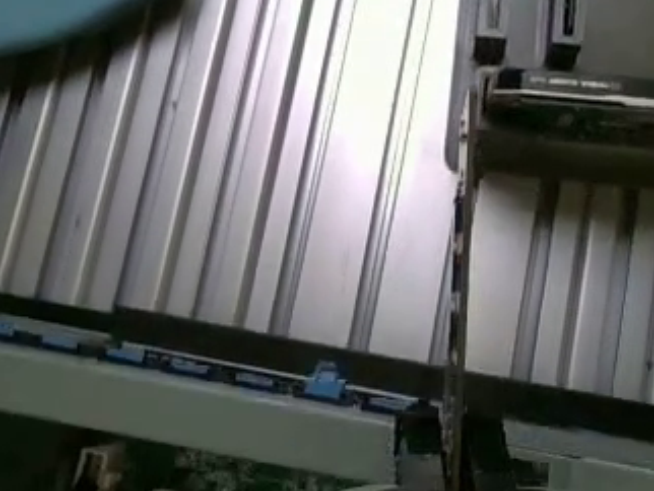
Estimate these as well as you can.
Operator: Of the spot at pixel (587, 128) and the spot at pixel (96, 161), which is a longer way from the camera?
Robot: spot at pixel (96, 161)
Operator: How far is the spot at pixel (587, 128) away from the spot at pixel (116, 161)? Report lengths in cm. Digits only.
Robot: 22.9
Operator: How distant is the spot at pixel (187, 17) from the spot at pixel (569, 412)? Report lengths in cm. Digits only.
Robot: 27.3
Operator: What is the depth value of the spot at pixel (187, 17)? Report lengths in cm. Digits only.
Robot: 41.8
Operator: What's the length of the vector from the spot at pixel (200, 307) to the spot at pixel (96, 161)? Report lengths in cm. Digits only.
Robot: 9.2
